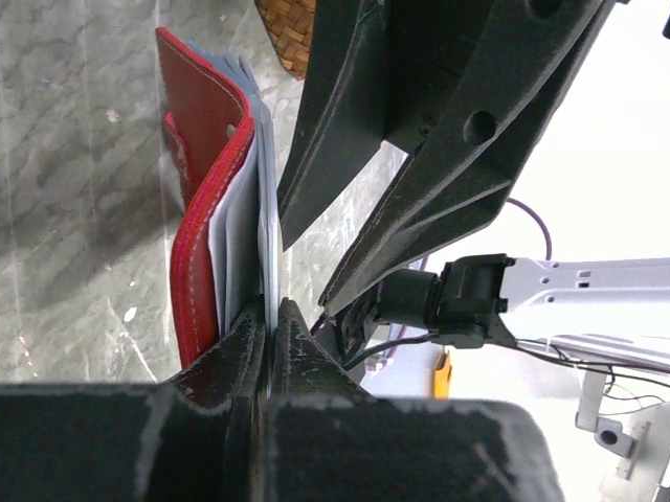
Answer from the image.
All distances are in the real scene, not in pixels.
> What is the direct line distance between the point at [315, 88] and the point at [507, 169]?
7.1 cm.
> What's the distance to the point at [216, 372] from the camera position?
8.2 cm.
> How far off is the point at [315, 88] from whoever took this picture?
15.3 cm.
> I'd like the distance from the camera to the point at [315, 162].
16.1 cm.
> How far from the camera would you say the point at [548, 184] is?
66.7 cm.
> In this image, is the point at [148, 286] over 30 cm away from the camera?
No.
